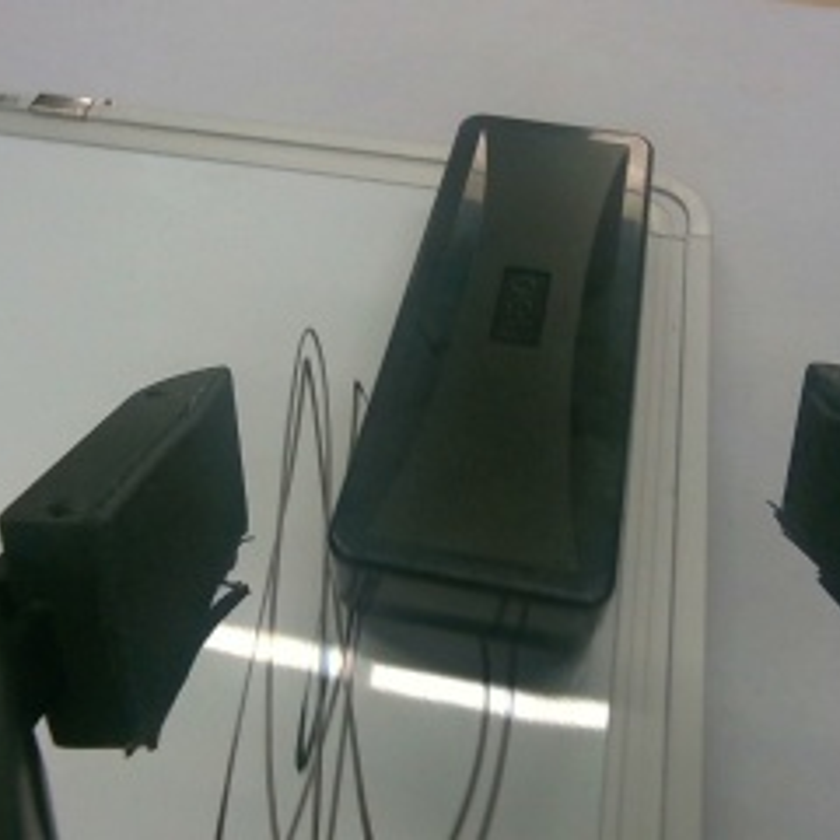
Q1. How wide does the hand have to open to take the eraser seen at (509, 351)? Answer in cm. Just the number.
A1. 5.0

